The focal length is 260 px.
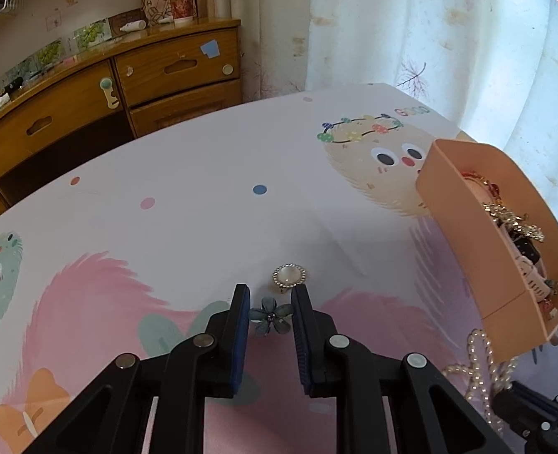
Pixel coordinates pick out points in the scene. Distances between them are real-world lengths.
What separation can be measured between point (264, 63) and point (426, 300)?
618mm

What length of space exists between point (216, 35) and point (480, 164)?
2.140 feet

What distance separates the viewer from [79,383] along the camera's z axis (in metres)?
0.096

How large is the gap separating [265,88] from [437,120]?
445 mm

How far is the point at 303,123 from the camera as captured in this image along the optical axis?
0.263m

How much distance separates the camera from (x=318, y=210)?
0.609ft

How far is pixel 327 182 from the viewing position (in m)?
0.205

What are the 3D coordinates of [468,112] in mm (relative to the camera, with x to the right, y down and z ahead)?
(290, -171, 279)

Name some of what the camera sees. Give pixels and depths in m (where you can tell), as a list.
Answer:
- cartoon-print tablecloth (193, 179): 0.203 m
- small blue-grey flower ornament (270, 316): 0.134 m
- pale curtain (434, 29)
- round pearl ring (289, 277)
- pink box (475, 262): 0.140 m

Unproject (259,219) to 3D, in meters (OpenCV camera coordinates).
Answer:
(-0.014, -0.006, 0.179)

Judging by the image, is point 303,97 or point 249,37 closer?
point 303,97

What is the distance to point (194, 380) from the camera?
6.0cm

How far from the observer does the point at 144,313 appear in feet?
0.431

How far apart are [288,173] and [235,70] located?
0.593 metres

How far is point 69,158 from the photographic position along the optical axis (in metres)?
0.521

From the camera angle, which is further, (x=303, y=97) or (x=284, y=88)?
(x=284, y=88)

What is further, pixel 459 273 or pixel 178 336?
pixel 459 273

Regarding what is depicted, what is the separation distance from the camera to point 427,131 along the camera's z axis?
278 millimetres
